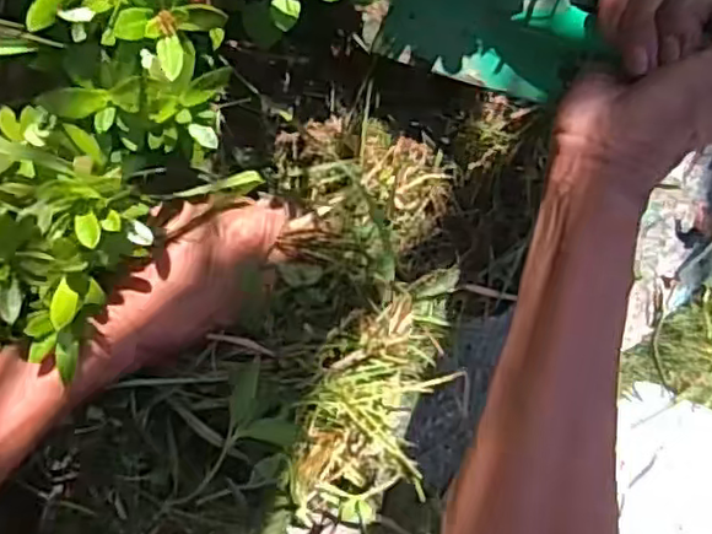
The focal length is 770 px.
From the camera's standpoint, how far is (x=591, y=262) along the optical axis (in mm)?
310

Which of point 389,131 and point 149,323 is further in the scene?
point 389,131

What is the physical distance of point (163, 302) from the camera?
14.10 inches

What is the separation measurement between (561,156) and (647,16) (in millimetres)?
67

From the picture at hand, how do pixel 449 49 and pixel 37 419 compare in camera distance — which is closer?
pixel 37 419

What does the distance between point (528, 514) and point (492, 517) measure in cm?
1.5

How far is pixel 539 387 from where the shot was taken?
1.022ft

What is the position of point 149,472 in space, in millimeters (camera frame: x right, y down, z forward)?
(-103, 100, 393)

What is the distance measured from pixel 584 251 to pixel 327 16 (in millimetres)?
234

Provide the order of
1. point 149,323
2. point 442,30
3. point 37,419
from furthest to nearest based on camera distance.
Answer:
point 442,30
point 149,323
point 37,419

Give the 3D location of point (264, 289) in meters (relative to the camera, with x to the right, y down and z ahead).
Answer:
(-0.046, 0.010, 0.392)

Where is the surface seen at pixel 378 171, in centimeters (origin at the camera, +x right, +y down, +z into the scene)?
(1.3, -5.6, 43.2)

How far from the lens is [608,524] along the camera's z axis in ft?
1.03

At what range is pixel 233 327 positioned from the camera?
0.39 meters

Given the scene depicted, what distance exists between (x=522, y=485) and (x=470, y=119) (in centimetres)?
23.1

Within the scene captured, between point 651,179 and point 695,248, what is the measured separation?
0.580ft

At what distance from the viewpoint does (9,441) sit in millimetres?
312

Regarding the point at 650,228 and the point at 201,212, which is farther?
the point at 650,228

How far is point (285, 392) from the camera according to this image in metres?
0.39

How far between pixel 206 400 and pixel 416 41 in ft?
0.71

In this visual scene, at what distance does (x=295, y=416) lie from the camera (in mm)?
381

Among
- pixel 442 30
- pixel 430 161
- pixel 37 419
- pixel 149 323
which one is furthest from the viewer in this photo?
pixel 430 161

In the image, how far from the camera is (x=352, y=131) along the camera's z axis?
1.470ft
